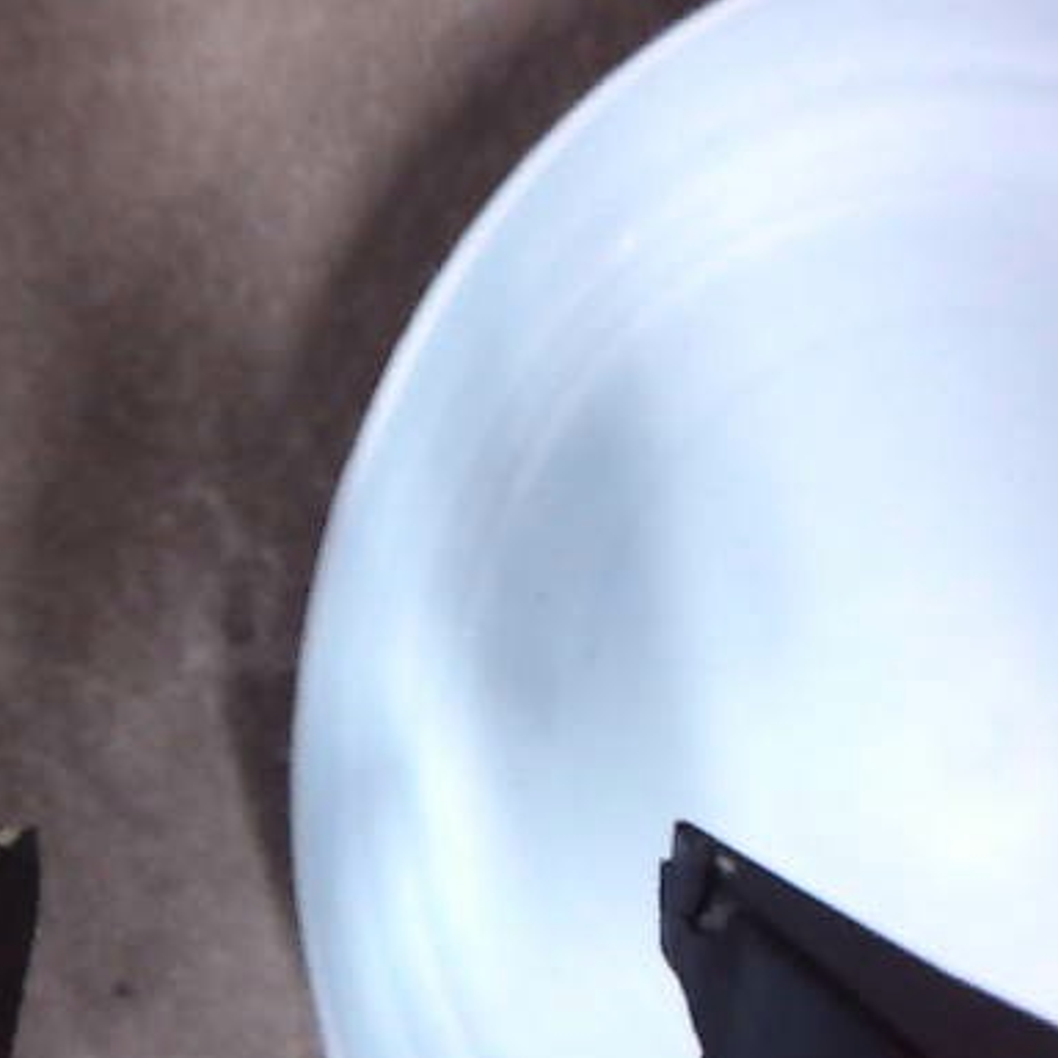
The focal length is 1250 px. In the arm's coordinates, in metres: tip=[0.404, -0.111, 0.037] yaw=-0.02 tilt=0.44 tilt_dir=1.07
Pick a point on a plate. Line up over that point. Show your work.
Plate: at (775, 511)
Going straight down, the gripper lands at: (329, 852)
Gap right in the image ≈ 0.065 m
Gap up in the image ≈ 0.042 m
Image right, in the arm's axes = (cos(yaw), sin(yaw)) = (cos(-0.02), sin(-0.02)) = (1.000, -0.020)
Image up, in the arm's axes = (-sin(yaw), cos(yaw)) = (0.020, 1.000)
Move = gap right × image right + gap up × image up = 0.065 × (1.000, -0.020) + 0.042 × (0.020, 1.000) = (0.066, 0.041) m
Goal = tip + move = (0.404, -0.111) + (0.066, 0.041) = (0.470, -0.070) m
Length of the move = √(0.066² + 0.041²) = 0.078 m
Lined up before moving (within 0.02 m)? 0.078 ≥ 0.02, so no
